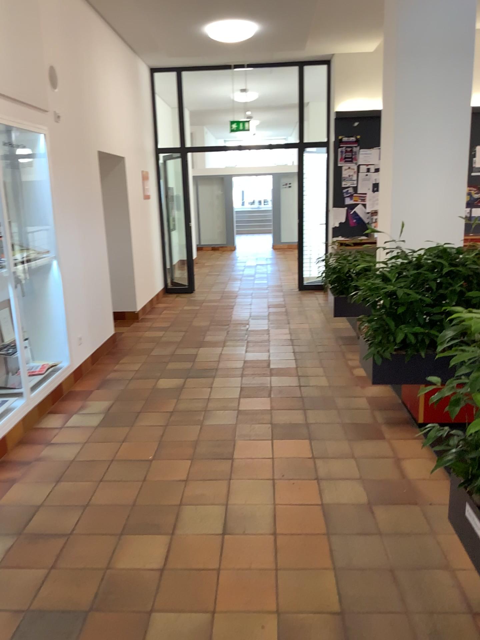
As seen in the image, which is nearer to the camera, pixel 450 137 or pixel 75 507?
pixel 75 507

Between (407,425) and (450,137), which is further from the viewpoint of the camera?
(450,137)

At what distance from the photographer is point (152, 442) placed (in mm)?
3559

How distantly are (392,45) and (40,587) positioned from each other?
421 cm

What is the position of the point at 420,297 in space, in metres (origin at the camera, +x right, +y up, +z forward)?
(1.17, 0.10, 3.44)

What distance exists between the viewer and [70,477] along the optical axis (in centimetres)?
314

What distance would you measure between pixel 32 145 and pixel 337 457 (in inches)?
132

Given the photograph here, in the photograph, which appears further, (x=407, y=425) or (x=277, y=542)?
(x=407, y=425)

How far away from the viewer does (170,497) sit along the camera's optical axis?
2.91m

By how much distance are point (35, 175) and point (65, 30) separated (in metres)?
1.39

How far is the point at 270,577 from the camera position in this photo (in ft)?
7.49

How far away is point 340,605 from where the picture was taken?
2.12 m

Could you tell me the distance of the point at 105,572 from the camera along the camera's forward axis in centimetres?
235

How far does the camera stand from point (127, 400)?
430 centimetres

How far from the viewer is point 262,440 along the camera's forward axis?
3551 millimetres

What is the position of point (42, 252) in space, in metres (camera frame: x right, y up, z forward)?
(-1.63, 0.50, 4.40)

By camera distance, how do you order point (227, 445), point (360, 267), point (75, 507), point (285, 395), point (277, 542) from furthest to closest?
point (285, 395), point (360, 267), point (227, 445), point (75, 507), point (277, 542)

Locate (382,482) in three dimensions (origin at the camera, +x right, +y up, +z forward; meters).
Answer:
(0.81, -0.95, 2.98)

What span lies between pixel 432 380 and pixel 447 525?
71cm

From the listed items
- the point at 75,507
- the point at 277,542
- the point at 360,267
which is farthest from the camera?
the point at 360,267

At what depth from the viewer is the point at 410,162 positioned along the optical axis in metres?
4.22

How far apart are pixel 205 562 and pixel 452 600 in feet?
3.42

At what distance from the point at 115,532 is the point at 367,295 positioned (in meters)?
2.20
